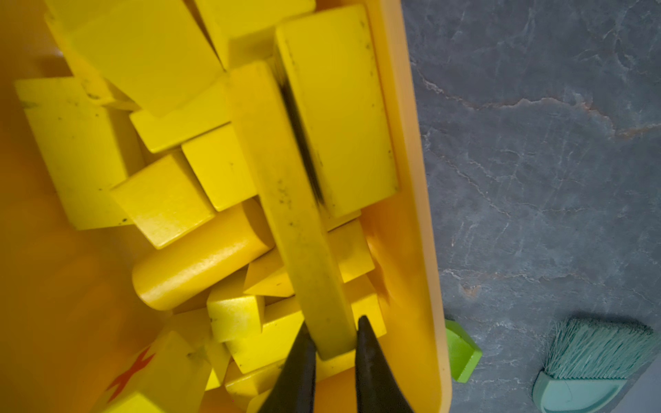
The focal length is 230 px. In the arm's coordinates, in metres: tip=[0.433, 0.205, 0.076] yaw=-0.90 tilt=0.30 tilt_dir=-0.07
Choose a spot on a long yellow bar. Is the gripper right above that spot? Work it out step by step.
Long yellow bar: pixel (286, 201)
Going straight down, the gripper lands at: (314, 258)
Offset right in the picture ≈ -0.017 m
Offset up in the picture ≈ 0.056 m
Picture right, in the arm's axes = (cos(yaw), sin(yaw)) = (cos(-0.90), sin(-0.90)) = (0.622, -0.783)
Picture up, in the arm's axes = (-sin(yaw), cos(yaw)) = (0.783, 0.622)
Move = offset right * picture right + offset up * picture up = -0.017 * (0.622, -0.783) + 0.056 * (0.783, 0.622) = (0.033, 0.048) m
Goal = tip + move = (0.433, 0.205) + (0.033, 0.048) = (0.466, 0.253) m
Length of the move = sqrt(0.033^2 + 0.048^2) = 0.058 m
Lined up (within 0.02 m)? 0.058 >= 0.02, so no
